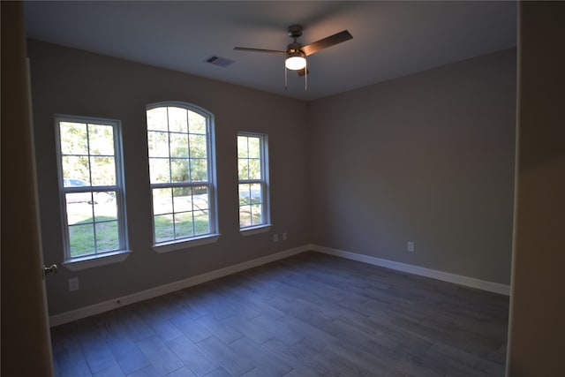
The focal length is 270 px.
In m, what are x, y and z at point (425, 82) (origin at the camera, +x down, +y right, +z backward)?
(-1.40, 1.89, -3.56)

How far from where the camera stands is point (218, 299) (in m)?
3.12

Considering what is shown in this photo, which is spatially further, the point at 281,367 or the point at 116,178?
the point at 116,178

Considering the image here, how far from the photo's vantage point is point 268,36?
255 centimetres

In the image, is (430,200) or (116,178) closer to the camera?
(116,178)

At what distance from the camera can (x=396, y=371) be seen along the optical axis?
1939 mm

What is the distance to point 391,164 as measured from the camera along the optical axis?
396 centimetres

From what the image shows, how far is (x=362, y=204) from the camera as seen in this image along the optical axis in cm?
431

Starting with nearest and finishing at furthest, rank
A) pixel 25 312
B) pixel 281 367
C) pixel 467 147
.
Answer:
pixel 25 312
pixel 281 367
pixel 467 147

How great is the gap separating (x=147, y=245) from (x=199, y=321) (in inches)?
45.3

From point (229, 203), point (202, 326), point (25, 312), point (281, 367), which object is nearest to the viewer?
point (25, 312)

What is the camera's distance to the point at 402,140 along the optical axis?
12.6 feet

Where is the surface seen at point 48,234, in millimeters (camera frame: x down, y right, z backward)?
(440, -2245, -2576)

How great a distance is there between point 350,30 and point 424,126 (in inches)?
71.6

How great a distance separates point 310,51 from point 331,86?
1.86 meters

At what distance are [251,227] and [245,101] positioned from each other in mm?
1959

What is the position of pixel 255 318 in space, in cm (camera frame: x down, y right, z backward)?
(131, -27, -271)

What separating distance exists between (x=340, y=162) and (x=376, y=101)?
1.11 meters

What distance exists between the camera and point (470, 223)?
10.8 ft

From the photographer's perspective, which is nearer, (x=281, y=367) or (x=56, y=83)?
(x=281, y=367)

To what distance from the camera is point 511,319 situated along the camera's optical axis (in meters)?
1.09

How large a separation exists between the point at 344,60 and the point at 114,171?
9.58ft

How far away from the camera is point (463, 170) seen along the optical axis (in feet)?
10.9
